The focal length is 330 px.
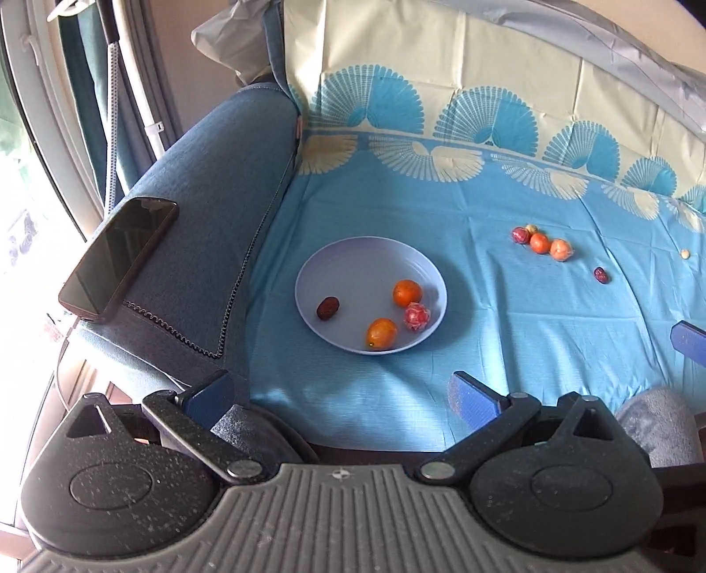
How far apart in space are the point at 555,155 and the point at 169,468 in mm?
920

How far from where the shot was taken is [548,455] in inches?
2.26

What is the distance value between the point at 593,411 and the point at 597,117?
0.892 metres

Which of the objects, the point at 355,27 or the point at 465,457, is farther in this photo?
the point at 355,27

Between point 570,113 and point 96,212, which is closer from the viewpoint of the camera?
point 570,113

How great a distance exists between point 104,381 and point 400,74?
1172 mm

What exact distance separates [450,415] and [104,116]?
0.943 meters

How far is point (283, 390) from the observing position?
352 mm

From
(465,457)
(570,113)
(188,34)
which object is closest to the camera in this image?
(465,457)

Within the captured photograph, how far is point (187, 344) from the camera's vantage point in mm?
285

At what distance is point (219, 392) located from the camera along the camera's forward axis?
0.389 feet

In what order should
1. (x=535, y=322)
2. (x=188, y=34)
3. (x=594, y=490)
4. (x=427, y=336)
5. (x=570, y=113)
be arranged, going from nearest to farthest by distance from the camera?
(x=594, y=490) < (x=427, y=336) < (x=535, y=322) < (x=570, y=113) < (x=188, y=34)

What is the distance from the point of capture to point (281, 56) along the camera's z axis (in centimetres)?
58.6

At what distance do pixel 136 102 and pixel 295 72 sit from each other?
0.460 meters

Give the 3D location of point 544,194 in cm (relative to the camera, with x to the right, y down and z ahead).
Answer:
(44.0, -22.0, 60.0)

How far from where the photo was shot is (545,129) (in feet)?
2.027

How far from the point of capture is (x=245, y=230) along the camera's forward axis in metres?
0.433

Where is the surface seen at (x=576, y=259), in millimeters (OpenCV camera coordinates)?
(415, -63, 478)

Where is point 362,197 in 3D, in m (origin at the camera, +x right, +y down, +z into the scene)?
(0.033, -0.178, 0.585)

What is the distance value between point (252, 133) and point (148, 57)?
24.10 inches

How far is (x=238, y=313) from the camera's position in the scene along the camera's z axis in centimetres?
39.4

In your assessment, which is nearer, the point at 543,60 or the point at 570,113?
the point at 543,60

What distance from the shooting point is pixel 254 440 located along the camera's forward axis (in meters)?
0.273
